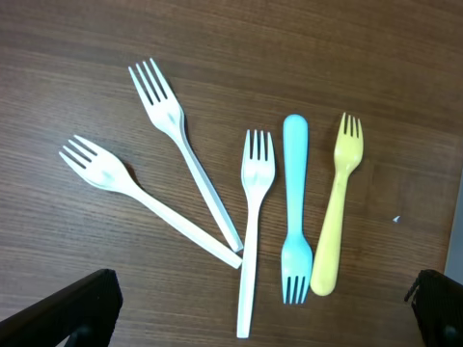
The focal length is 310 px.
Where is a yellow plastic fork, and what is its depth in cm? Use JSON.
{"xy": [349, 144], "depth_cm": 27.2}
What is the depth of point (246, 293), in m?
0.245
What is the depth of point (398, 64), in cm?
30.9
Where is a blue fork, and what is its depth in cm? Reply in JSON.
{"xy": [295, 249], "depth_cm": 25.1}
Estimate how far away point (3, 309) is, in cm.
22.2
